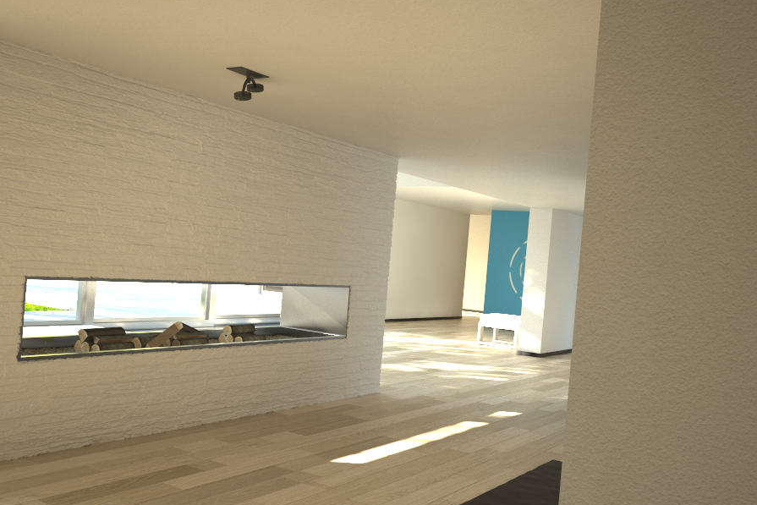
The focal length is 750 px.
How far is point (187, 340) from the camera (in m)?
4.803
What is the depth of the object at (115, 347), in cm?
434.9
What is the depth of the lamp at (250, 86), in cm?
366.8
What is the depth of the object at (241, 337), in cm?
533.3
